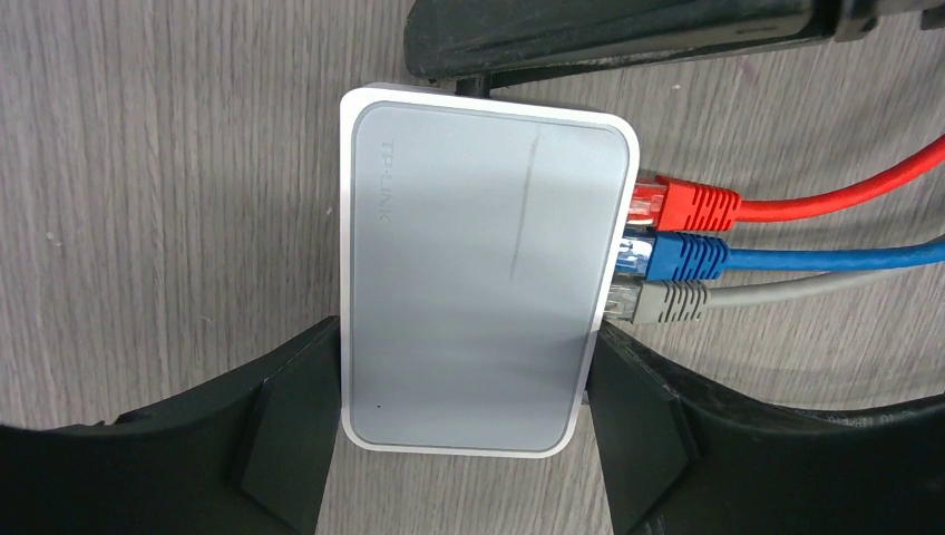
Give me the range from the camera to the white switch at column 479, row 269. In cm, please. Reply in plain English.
Along the camera's viewing axis, the white switch at column 479, row 269 is 12.3 centimeters out.
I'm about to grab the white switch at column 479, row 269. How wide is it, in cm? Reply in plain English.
To grasp the white switch at column 479, row 269, the gripper must open about 7.0 centimeters.
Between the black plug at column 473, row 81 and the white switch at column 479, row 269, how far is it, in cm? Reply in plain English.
The real-world distance between the white switch at column 479, row 269 and the black plug at column 473, row 81 is approximately 4.5 centimeters.
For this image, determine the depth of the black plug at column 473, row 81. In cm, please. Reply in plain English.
Along the camera's viewing axis, the black plug at column 473, row 81 is 11.2 centimeters out.
